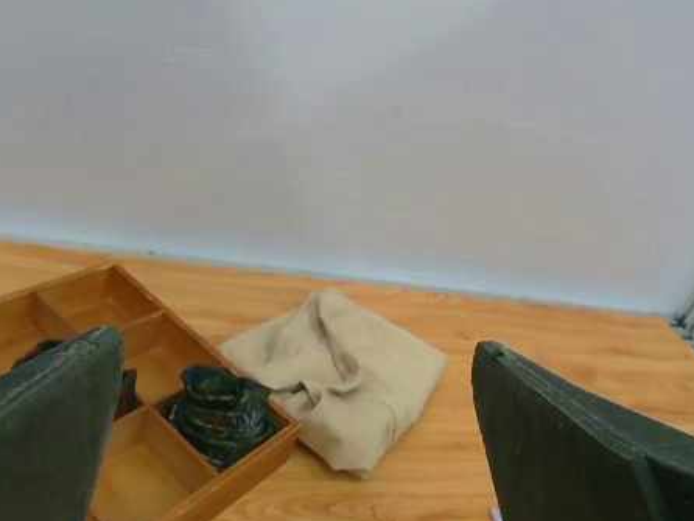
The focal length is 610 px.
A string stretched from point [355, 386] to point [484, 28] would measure 41.3 centimeters.
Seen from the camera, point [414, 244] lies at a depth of 82.6 centimeters.
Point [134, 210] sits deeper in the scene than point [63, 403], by 58.7 centimeters.
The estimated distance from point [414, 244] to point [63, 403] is 73.2 centimeters.
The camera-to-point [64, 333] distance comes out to 52.3 centimeters.
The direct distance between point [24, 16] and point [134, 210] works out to 23.2 centimeters.
